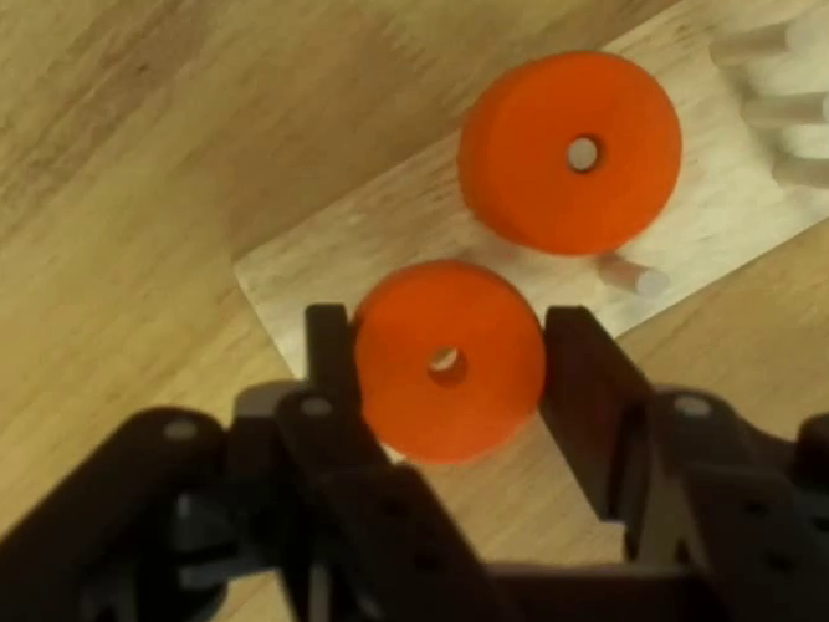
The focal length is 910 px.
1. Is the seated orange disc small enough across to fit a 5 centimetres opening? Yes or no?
yes
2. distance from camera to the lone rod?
18.0 centimetres
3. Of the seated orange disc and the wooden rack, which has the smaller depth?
the seated orange disc
